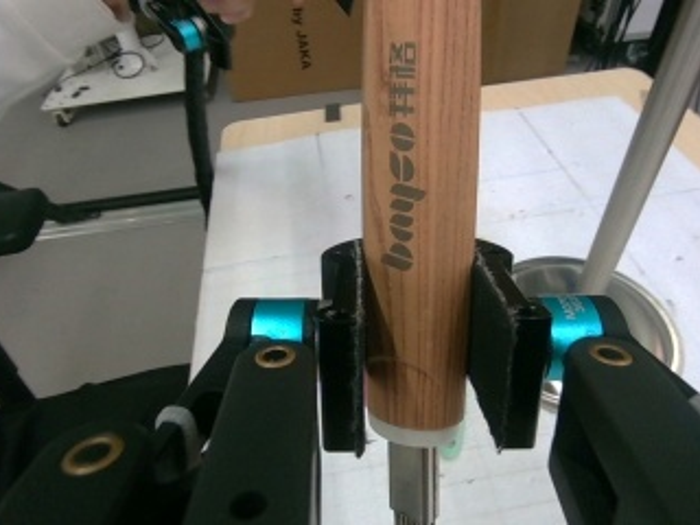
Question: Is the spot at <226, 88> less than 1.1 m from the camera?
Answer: No.

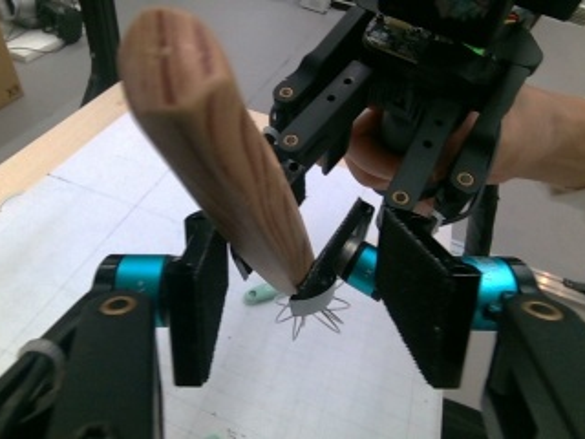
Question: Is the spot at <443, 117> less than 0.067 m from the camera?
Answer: No.

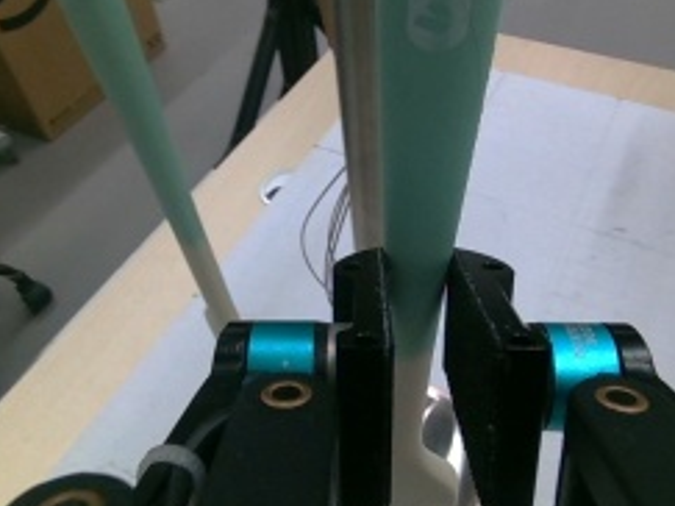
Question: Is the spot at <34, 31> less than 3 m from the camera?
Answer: Yes.

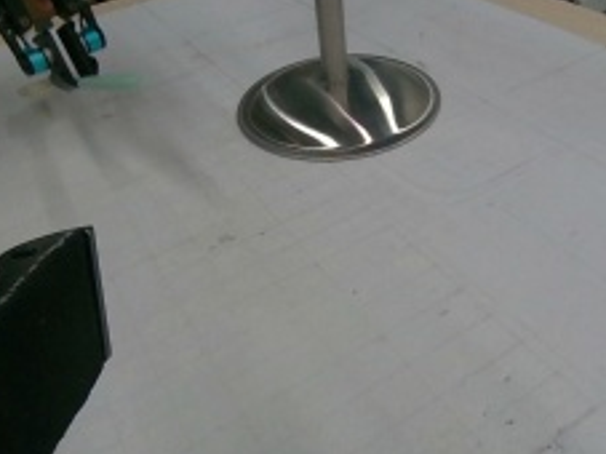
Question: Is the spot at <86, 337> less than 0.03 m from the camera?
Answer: No.

